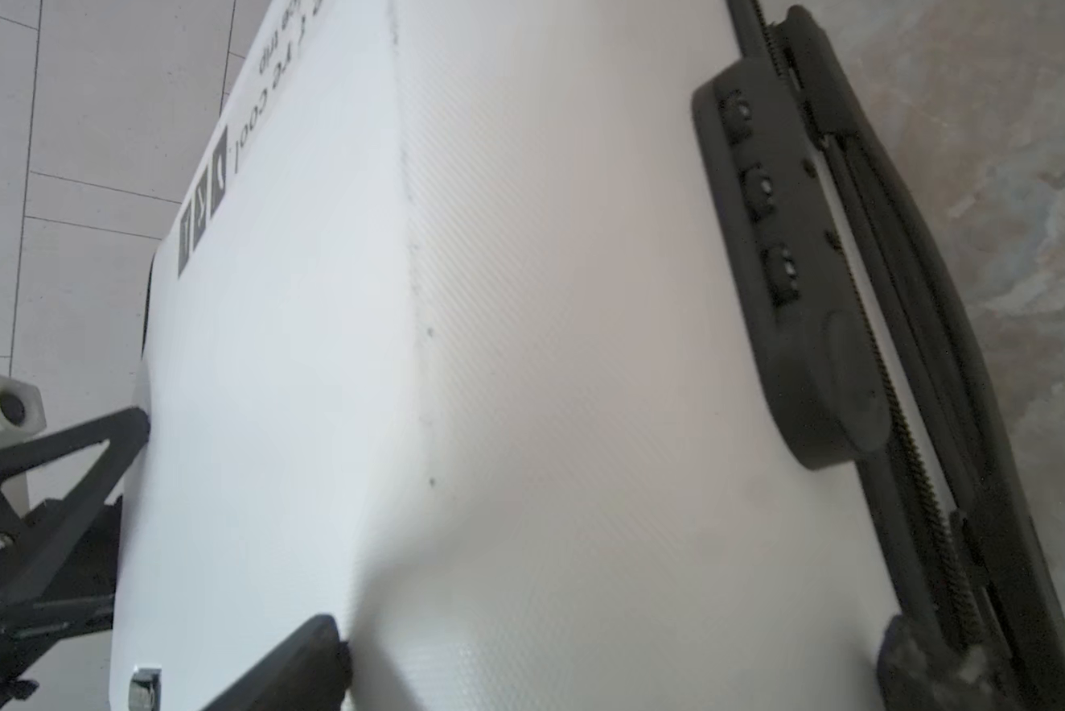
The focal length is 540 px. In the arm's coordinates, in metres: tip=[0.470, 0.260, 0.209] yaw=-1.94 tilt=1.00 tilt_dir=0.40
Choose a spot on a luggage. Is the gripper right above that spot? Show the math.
Luggage: pixel (521, 320)
Where the gripper would land: (925, 530)
Error right in the image ≈ -0.001 m
Error up in the image ≈ 0.052 m
Image right, in the arm's axes = (cos(yaw), sin(yaw)) = (cos(-1.94), sin(-1.94)) = (-0.361, -0.933)
Image up, in the arm's axes = (-sin(yaw), cos(yaw)) = (0.933, -0.361)
Move = error right × image right + error up × image up = -0.001 × (-0.361, -0.933) + 0.052 × (0.933, -0.361) = (0.049, -0.018) m
Target = tip + move = (0.470, 0.260) + (0.049, -0.018) = (0.519, 0.242) m
Distance to move = √(0.049² + (-0.018)²) = 0.052 m
Lined up (within 0.02 m)? 0.052 ≥ 0.02, so no
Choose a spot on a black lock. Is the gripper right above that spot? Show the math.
Black lock: pixel (781, 258)
Where the gripper would land: (925, 530)
Error right in the image ≈ 0.029 m (measured in the arm's xy plane; from this camera angle, the point appears left of the landing spot)
Error up in the image ≈ 0.064 m
Image right, in the arm's axes = (cos(yaw), sin(yaw)) = (cos(-1.94), sin(-1.94)) = (-0.361, -0.933)
Image up, in the arm's axes = (-sin(yaw), cos(yaw)) = (0.933, -0.361)
Move = error right × image right + error up × image up = 0.029 × (-0.361, -0.933) + 0.064 × (0.933, -0.361) = (0.049, -0.050) m
Target = tip + move = (0.470, 0.260) + (0.049, -0.050) = (0.519, 0.210) m
Distance to move = √(0.049² + (-0.050)²) = 0.070 m
Lined up (within 0.02 m)? 0.070 ≥ 0.02, so no
